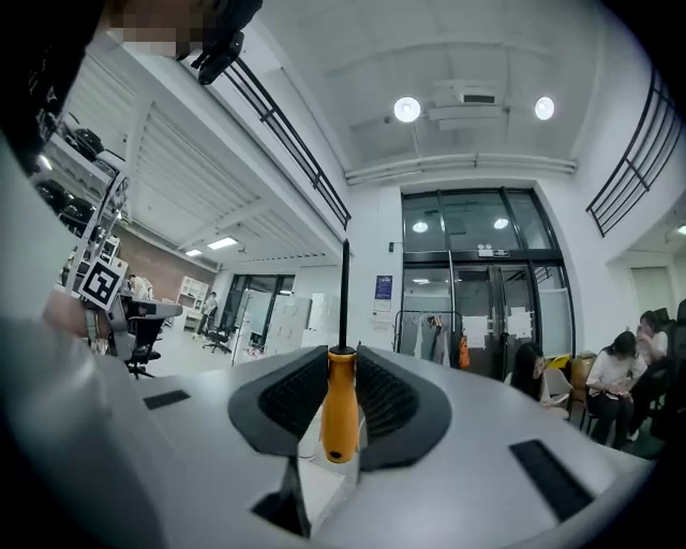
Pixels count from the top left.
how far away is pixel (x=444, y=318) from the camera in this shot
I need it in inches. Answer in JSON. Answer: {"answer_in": 93.9}
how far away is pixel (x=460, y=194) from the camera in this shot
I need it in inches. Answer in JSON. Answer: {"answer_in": 125.9}
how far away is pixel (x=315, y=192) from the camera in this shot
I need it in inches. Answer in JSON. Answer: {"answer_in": 82.2}
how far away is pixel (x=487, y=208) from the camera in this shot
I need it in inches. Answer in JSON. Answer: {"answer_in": 111.1}
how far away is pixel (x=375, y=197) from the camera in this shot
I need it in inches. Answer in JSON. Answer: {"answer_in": 147.6}
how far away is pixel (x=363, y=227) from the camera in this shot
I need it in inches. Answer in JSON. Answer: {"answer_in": 139.2}
